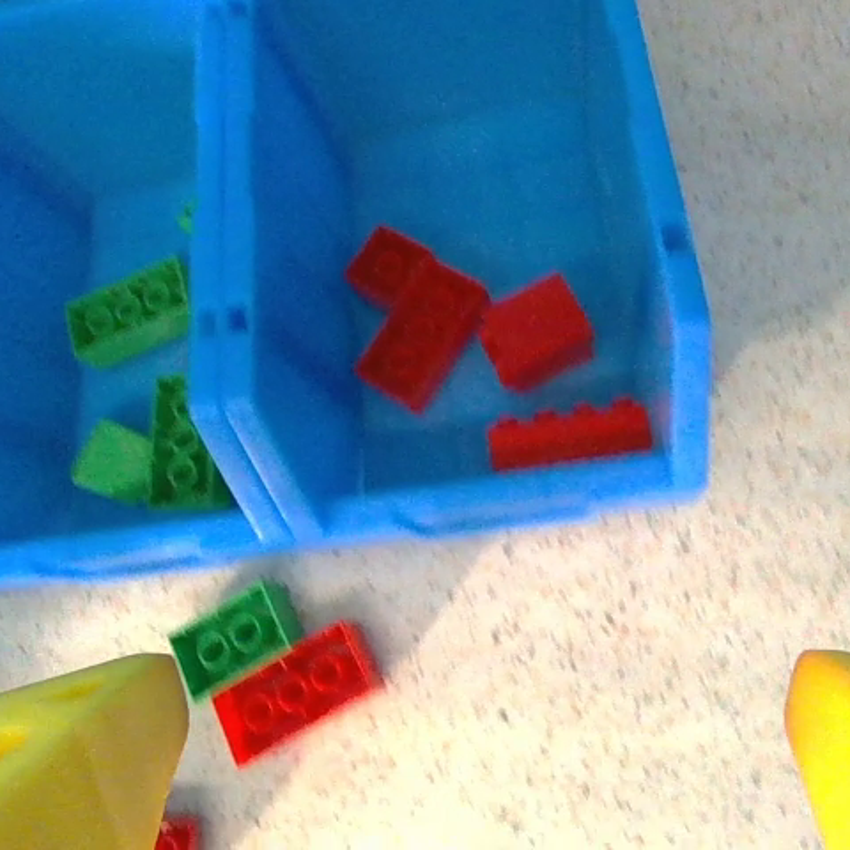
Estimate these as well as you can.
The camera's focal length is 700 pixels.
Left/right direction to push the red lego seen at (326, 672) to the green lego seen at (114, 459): left.
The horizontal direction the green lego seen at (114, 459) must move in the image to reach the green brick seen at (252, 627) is right.
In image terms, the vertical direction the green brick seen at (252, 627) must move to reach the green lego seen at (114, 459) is up.
